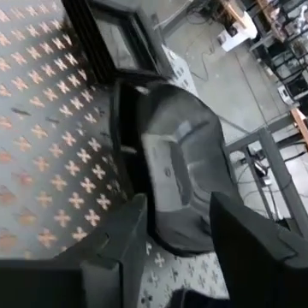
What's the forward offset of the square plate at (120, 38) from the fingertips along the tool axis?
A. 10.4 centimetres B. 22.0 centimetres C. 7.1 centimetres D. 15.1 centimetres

A

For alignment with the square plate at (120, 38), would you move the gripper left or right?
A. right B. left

B

